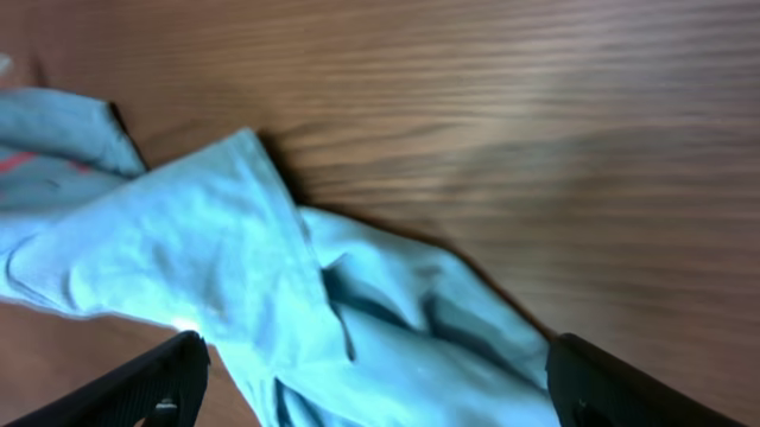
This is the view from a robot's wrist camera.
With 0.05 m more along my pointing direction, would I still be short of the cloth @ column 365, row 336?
Yes
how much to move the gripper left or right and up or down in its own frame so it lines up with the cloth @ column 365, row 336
Left 0.007 m, down 0.075 m
